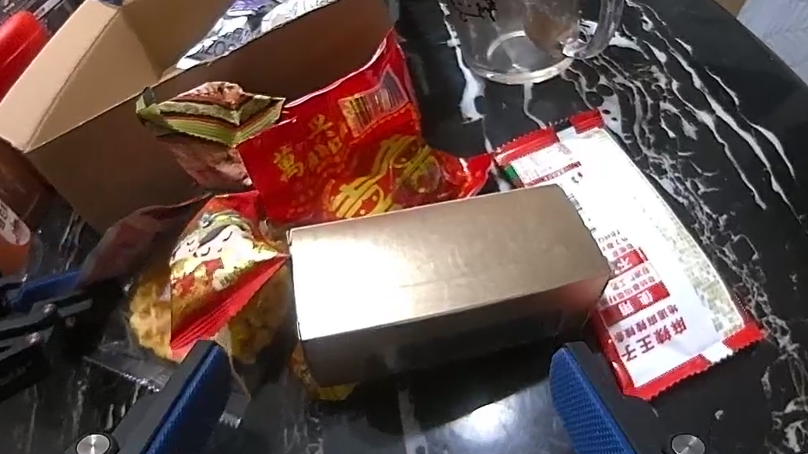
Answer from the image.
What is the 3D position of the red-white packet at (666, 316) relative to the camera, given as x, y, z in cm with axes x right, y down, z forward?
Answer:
(10.0, 3.7, 15.1)
